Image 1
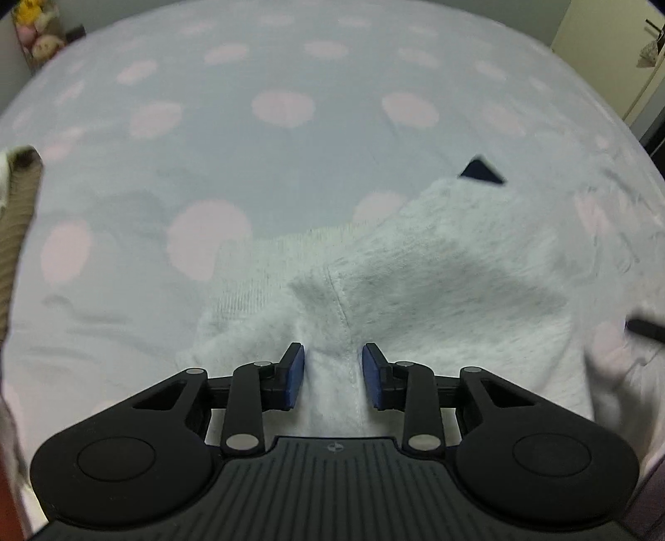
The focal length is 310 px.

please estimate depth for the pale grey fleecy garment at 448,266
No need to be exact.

15cm

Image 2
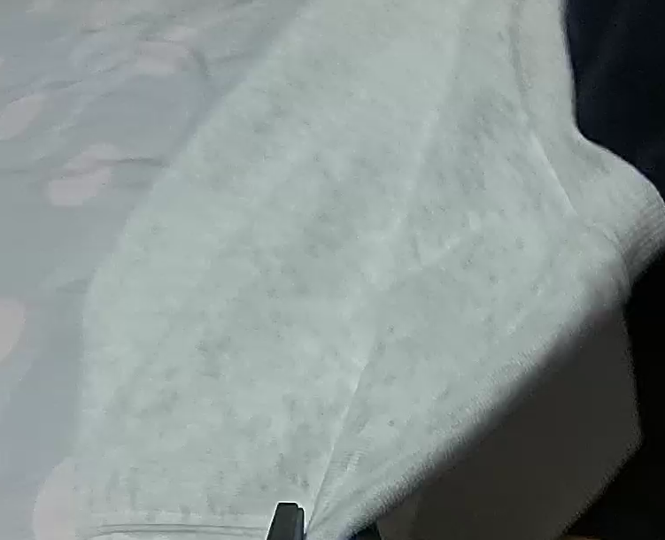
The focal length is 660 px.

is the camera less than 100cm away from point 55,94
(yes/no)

yes

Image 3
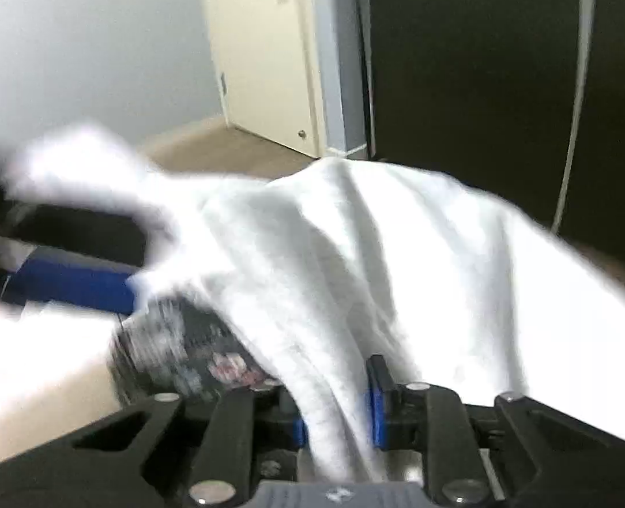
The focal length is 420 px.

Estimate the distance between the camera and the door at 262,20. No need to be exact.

165cm

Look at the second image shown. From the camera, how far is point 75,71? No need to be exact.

63cm

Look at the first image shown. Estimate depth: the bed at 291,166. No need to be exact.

25cm

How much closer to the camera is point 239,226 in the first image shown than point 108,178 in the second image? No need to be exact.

27cm

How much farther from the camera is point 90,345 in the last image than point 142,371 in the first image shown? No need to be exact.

24cm

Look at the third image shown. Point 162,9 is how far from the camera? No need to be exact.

188cm

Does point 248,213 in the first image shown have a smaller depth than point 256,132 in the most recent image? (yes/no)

yes

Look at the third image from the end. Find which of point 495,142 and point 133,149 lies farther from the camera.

point 495,142

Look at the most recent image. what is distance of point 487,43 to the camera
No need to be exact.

100cm

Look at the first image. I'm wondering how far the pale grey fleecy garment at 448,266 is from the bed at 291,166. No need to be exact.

16cm

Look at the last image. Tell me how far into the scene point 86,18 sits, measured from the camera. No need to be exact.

165cm

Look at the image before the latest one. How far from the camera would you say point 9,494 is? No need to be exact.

35cm

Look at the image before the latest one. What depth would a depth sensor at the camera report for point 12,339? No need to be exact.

43cm

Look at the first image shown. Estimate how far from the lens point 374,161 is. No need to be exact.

26cm

